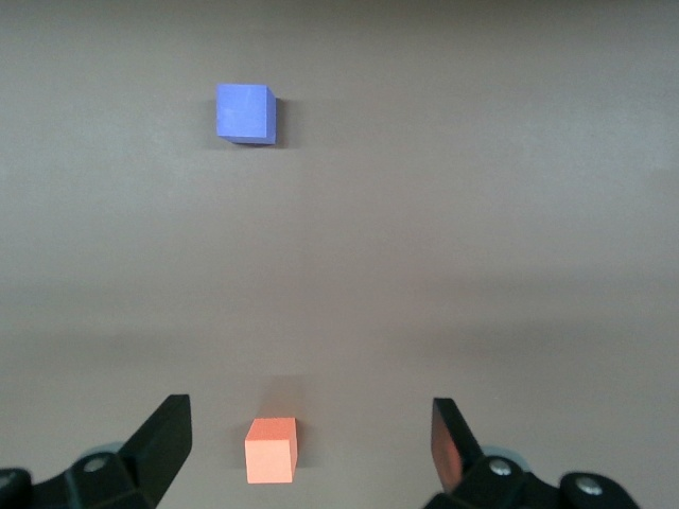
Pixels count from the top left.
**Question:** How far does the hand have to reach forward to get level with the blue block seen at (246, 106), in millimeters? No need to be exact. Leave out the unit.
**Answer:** 344

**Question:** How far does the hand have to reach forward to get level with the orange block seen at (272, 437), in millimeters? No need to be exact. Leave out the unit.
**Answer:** 371

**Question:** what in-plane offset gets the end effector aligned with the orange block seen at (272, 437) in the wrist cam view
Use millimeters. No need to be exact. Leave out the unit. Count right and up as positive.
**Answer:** -81, -232

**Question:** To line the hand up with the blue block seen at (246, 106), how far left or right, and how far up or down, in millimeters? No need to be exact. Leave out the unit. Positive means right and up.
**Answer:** -98, +198

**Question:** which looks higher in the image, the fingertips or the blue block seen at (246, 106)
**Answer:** the blue block seen at (246, 106)

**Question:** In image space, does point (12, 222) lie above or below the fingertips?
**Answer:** above

